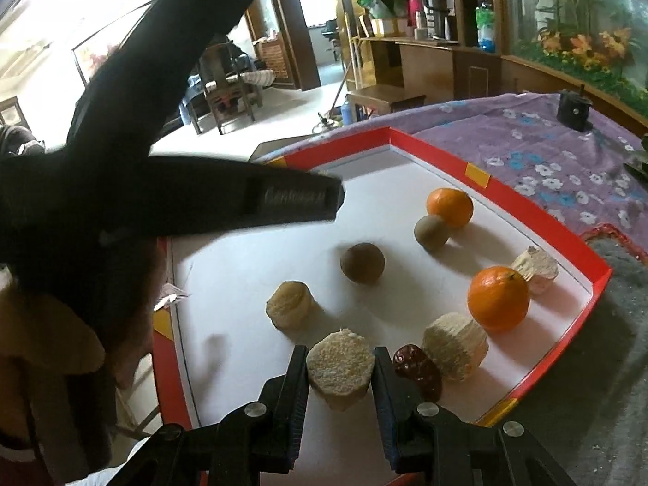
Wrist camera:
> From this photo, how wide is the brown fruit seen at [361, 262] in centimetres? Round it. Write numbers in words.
Two centimetres.
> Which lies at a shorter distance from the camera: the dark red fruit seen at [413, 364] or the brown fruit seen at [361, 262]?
The dark red fruit.
